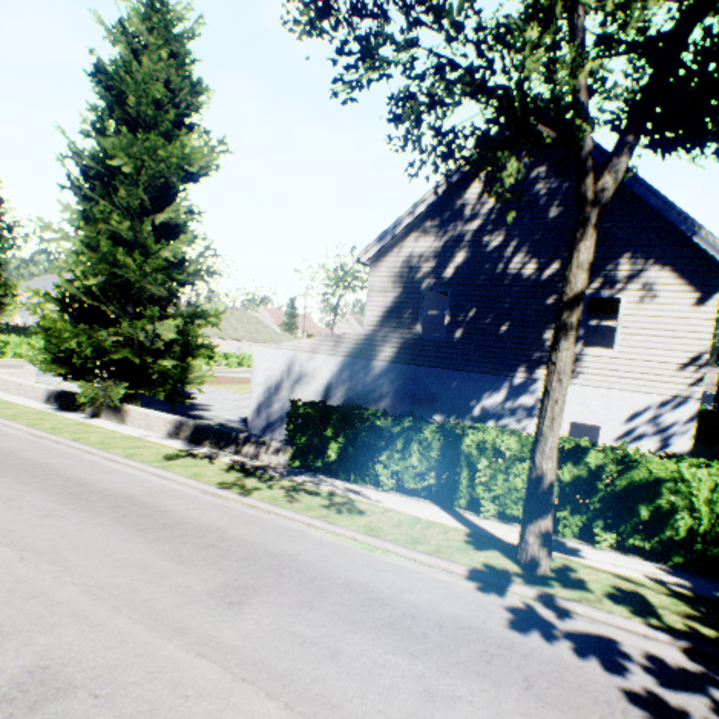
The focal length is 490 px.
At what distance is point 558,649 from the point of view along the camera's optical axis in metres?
6.32

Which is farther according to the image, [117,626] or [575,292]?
[575,292]

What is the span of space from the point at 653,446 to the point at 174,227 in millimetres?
18808

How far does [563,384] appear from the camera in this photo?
339 inches

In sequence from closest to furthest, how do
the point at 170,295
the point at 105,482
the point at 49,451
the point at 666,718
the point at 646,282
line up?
the point at 666,718 → the point at 105,482 → the point at 646,282 → the point at 49,451 → the point at 170,295

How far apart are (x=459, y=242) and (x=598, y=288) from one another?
4.43 m

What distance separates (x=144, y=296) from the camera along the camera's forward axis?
19.6m

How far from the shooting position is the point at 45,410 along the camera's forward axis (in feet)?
65.3

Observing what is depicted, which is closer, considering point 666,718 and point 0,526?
point 666,718

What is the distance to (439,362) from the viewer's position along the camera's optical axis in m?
15.8

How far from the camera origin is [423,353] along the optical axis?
1612cm

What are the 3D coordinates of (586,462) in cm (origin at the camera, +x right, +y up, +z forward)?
(504, -230, 1044)

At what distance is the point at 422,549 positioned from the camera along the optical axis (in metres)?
9.16

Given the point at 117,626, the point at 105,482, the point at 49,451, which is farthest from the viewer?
the point at 49,451

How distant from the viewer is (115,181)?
755 inches

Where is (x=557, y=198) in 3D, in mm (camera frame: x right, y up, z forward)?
(5653, 4486, 14196)

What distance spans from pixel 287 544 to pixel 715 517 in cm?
903

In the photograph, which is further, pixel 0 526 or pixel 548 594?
pixel 0 526

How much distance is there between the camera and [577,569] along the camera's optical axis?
349 inches

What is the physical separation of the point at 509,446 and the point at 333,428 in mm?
4987

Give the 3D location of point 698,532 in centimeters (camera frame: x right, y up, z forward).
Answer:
(681, -349, 922)

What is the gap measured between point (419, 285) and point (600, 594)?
1079 centimetres

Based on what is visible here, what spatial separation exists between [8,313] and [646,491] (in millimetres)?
78909
